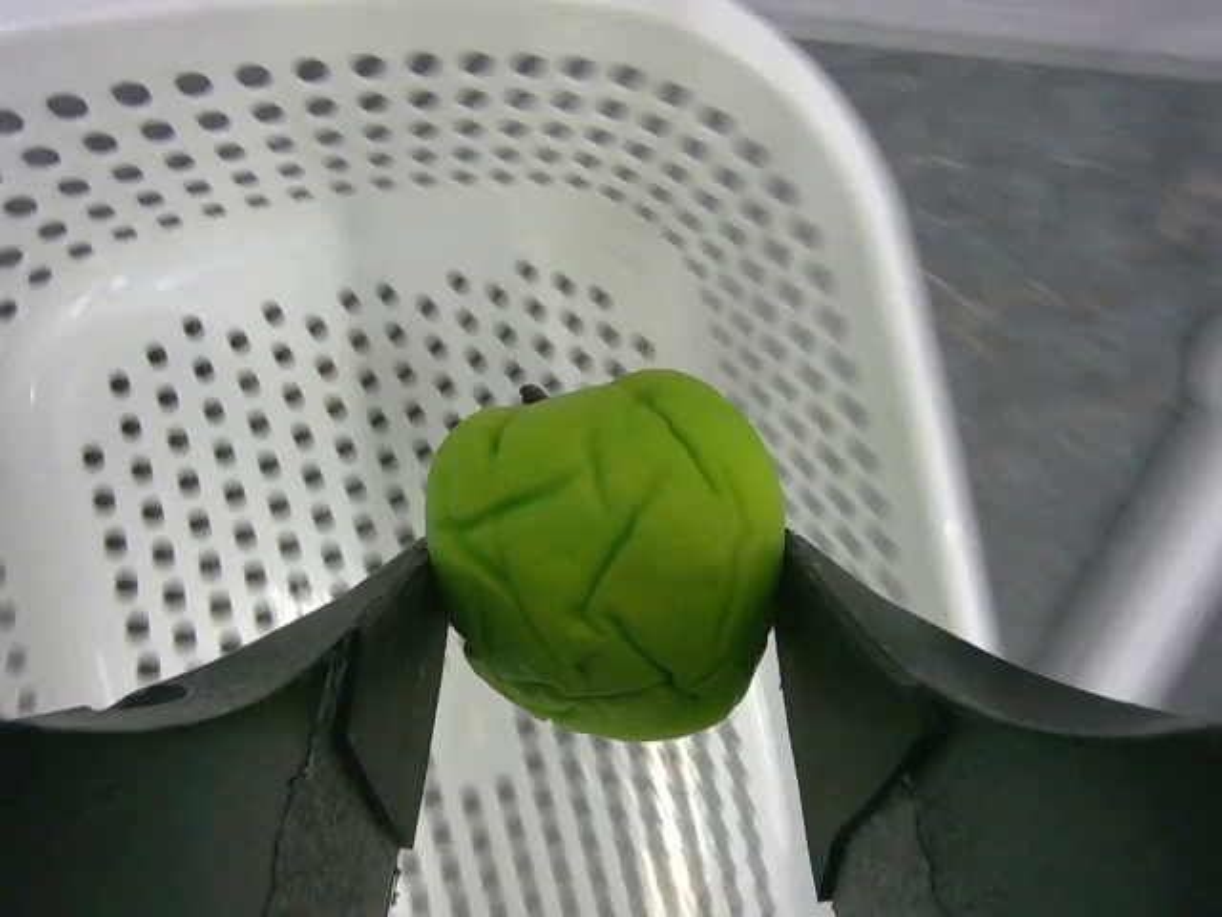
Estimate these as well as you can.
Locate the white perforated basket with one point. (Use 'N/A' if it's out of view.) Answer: [231, 383]
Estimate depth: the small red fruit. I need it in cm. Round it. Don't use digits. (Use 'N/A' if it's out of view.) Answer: N/A
